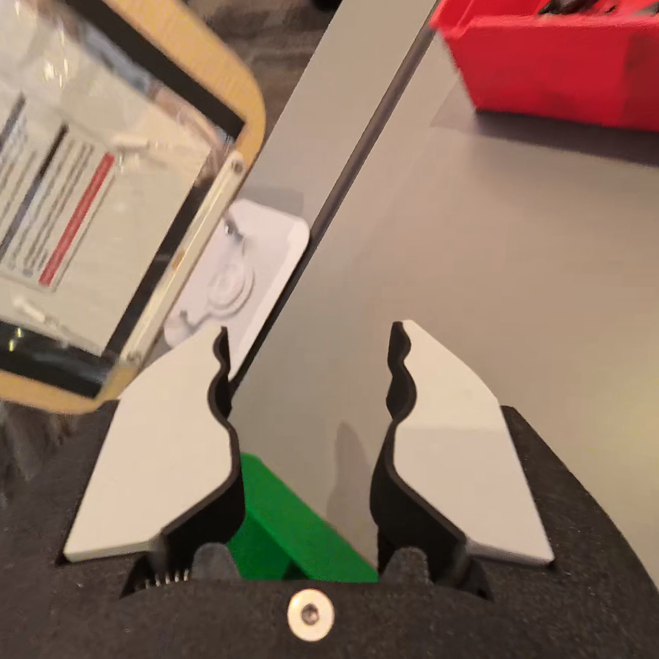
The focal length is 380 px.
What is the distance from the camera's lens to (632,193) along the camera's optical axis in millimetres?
306

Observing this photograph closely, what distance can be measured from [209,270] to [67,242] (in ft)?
0.75

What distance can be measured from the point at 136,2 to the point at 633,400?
0.45 m

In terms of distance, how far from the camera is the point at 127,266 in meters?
0.32

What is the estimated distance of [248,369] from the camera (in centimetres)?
44.0

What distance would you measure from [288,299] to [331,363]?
105 millimetres

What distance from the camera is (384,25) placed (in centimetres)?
49.4

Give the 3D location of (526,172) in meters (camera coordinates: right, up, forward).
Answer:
(0.172, 0.137, 0.352)

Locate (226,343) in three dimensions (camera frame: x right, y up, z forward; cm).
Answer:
(-3.3, -0.5, 11.7)

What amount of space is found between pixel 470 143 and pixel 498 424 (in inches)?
14.82

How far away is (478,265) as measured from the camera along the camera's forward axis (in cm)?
34.7

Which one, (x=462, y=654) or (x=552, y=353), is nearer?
(x=462, y=654)

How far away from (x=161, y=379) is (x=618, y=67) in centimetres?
35.0

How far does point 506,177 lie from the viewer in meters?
0.36

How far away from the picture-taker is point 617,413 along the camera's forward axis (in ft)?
0.88

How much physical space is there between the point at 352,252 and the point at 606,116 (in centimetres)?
23.5

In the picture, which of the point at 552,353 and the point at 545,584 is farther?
the point at 552,353

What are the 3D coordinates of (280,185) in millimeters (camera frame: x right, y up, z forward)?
(-67, 186, 505)

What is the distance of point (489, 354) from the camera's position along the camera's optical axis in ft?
1.05

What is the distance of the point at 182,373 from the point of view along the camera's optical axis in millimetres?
97
